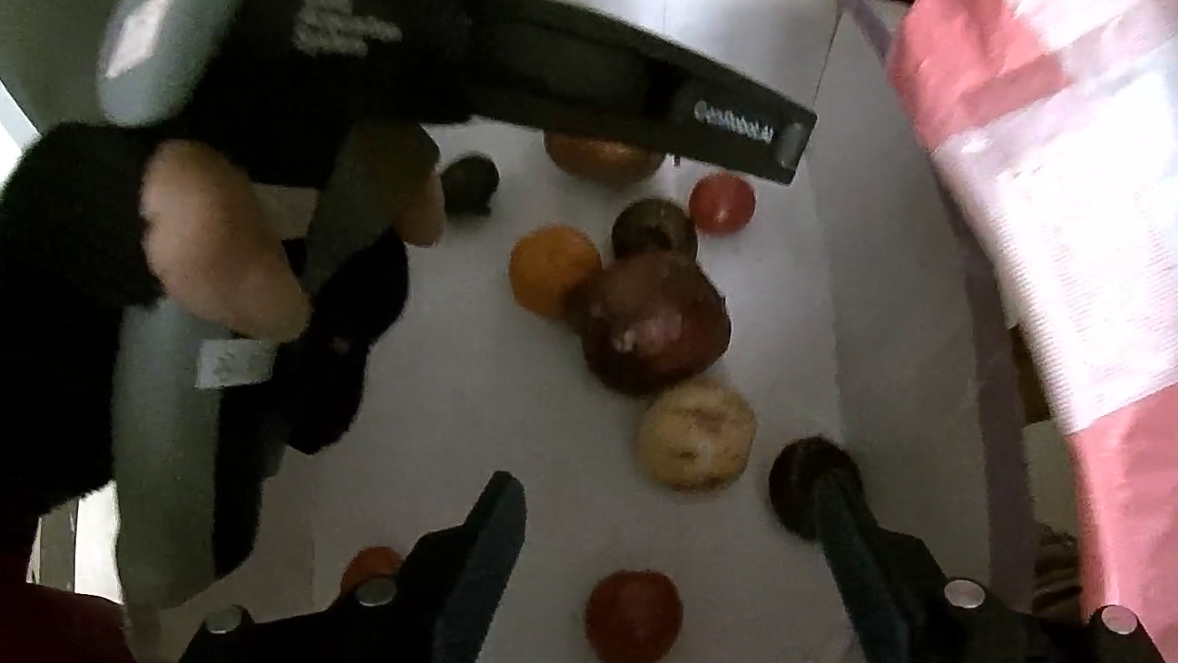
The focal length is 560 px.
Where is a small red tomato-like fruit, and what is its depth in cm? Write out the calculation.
Pixel: (721, 201)
Opposite edges: (689, 203), (755, 203)
Span in pixels = 755 - 689 = 66 px
True span ≈ 3.3 cm
Depth = focal length · true span / span in pixels = 560 · 3.3 / 66 = 28.0 cm
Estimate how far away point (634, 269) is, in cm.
22.0
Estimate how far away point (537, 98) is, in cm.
8.4
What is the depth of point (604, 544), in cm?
22.1
